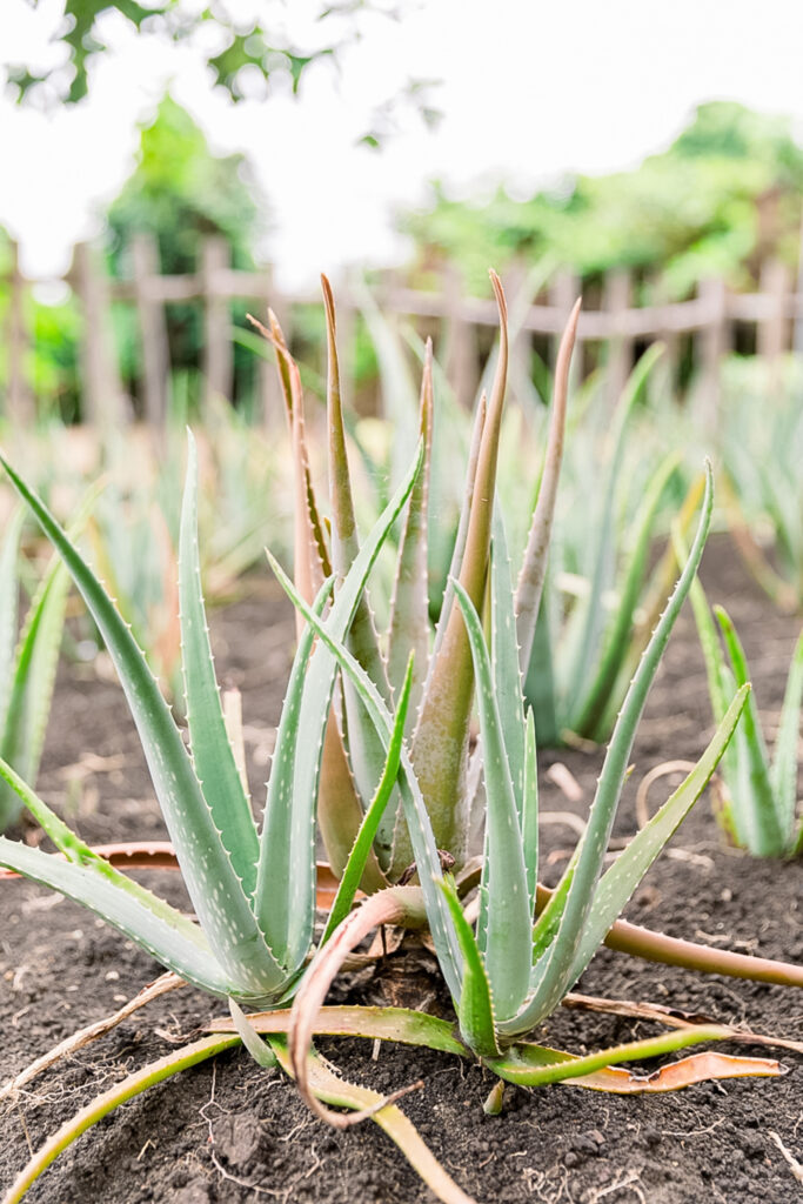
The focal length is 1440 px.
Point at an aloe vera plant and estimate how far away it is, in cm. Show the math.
Position in the image: (599, 587)
Edge pixels: (562, 742), (646, 352)
Span in pixels = √((646 - 562)² + (742 - 352)²) = 399 px
Actual span ≈ 49.9 cm
Depth = focal length · actual span / span in pixels = 1440 · 49.9 / 399 = 180.1 cm
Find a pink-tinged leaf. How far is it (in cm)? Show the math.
Position in the image: (456, 648)
Edge pixels: (437, 841), (500, 282)
Span in pixels = √((500 - 437)² + (841 - 282)²) = 563 px
Actual span ≈ 44.4 cm
Depth = focal length · actual span / span in pixels = 1440 · 44.4 / 563 = 113.6 cm
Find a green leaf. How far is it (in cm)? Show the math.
Position in the image: (608, 797)
Edge pixels: (532, 1023), (709, 465)
Span in pixels = √((709 - 532)² + (1023 - 465)²) = 585 px
Actual span ≈ 41.7 cm
Depth = focal length · actual span / span in pixels = 1440 · 41.7 / 585 = 102.6 cm
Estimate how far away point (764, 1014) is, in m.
1.23
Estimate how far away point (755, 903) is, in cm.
138.6
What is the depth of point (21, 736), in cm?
151.8
